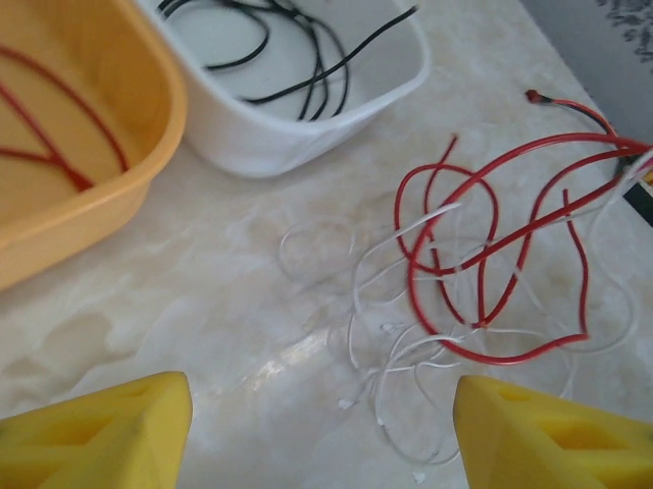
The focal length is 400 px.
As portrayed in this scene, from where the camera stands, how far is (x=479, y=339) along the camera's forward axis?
10.24 inches

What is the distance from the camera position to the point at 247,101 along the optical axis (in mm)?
248

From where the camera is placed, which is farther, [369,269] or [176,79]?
[369,269]

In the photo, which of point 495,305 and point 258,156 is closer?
point 258,156

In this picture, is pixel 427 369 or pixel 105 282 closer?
pixel 105 282

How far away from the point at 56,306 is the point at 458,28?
1.421 ft

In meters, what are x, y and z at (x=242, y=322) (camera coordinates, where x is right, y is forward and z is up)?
(-0.038, 0.199, -0.037)

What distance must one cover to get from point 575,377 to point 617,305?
0.332 feet

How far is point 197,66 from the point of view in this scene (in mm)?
164

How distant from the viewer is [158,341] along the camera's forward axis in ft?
0.589

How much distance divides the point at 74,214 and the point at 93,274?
0.065 meters

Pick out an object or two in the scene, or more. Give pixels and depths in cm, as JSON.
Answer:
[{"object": "tabletop", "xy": [194, 284], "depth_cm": 19.6}]

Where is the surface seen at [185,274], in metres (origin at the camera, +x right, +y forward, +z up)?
(-0.066, 0.196, -0.013)

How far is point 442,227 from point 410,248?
37mm

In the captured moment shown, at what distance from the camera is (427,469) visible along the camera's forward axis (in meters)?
0.210

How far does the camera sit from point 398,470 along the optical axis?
20.3 cm

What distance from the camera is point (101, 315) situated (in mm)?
174

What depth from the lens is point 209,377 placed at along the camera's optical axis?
183 mm
